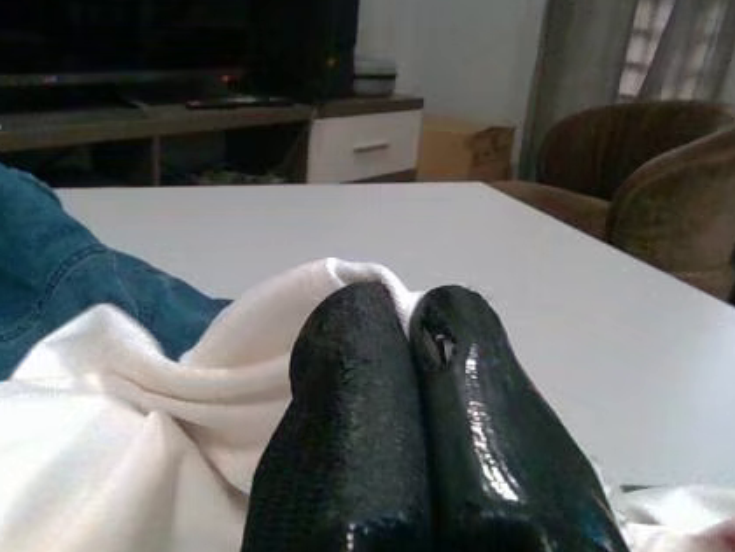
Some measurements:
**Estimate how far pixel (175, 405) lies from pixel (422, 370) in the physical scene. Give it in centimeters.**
Straight line: 7.9 cm.

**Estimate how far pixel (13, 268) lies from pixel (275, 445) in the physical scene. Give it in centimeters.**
Straight line: 34.8 cm.

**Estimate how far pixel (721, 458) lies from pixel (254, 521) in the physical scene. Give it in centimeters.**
Straight line: 31.4 cm.

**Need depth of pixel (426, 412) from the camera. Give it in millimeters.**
It's roughly 71 mm from the lens.

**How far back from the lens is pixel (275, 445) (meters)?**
Somewhere near 0.069 m.

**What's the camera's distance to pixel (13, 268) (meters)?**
The depth is 0.367 m.

